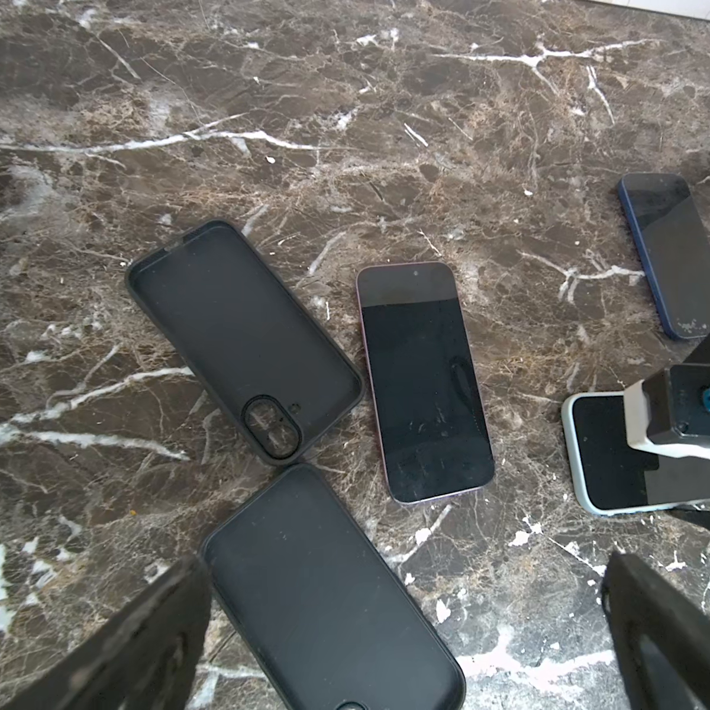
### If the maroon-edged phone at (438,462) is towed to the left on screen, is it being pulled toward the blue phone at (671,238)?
No.

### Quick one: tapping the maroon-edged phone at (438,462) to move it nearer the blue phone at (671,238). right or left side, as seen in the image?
Left.

